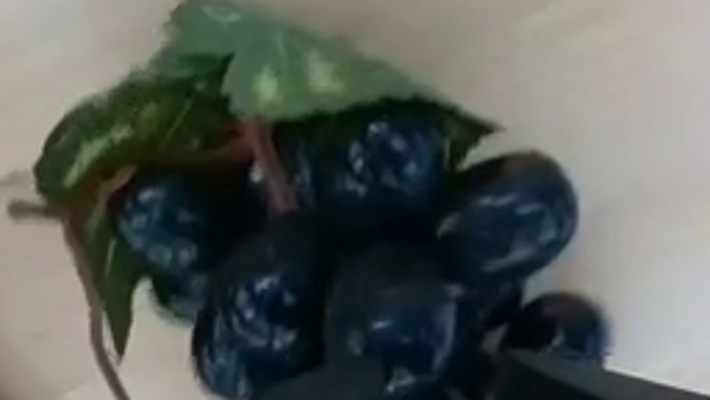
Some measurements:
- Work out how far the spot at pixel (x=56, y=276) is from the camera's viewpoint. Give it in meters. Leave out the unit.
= 0.165
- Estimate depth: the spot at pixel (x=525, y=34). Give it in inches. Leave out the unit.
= 5.7
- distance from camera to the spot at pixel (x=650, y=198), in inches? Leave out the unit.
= 6.4
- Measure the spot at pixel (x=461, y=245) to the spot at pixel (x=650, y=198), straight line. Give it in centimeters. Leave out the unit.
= 5.3
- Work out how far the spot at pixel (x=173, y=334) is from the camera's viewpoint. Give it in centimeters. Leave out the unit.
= 17.3
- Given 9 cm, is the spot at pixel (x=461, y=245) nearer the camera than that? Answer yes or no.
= No.
